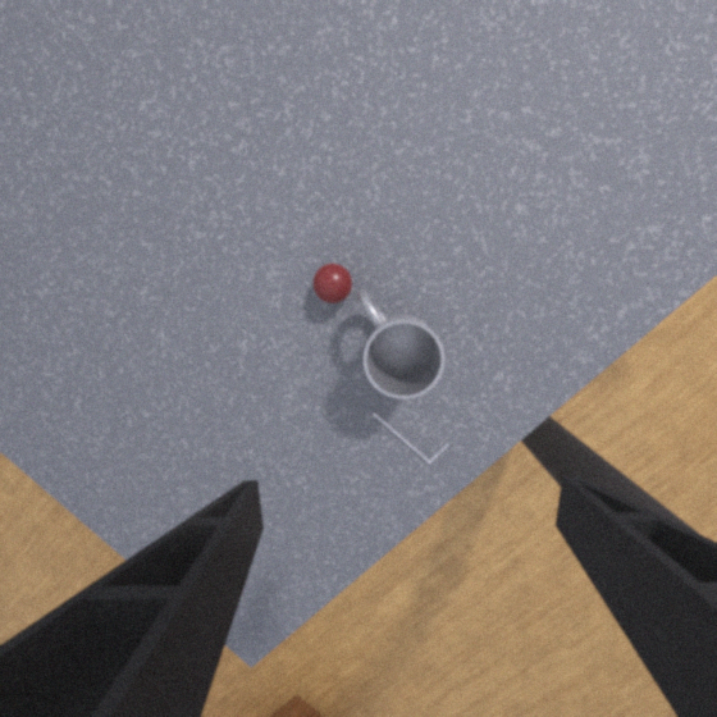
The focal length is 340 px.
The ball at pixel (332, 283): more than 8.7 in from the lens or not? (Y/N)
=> Y.
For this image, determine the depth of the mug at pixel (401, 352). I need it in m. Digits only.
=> 0.366
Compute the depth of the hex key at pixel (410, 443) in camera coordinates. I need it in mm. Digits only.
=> 386
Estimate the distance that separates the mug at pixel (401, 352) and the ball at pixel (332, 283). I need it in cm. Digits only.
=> 10.5
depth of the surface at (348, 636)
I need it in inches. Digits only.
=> 46.6
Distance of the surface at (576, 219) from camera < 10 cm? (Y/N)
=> N.
